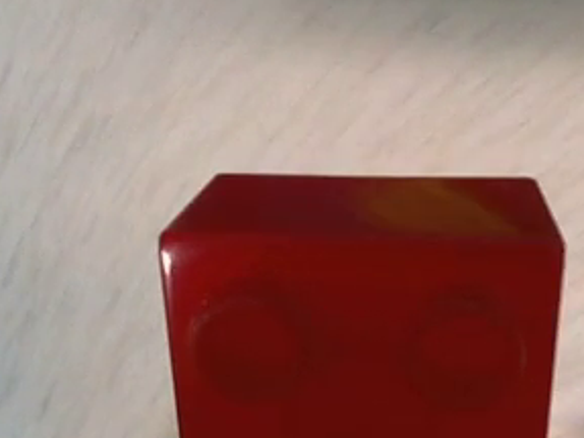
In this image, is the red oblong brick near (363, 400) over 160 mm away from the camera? no
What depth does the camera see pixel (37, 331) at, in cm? 29.2 cm.
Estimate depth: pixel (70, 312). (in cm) 28.9 cm from the camera.
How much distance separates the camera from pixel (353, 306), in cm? Somewhere near 6.5 cm.
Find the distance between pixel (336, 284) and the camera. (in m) Looks like 0.064 m.
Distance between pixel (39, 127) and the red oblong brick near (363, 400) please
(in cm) The distance is about 24.9 cm.
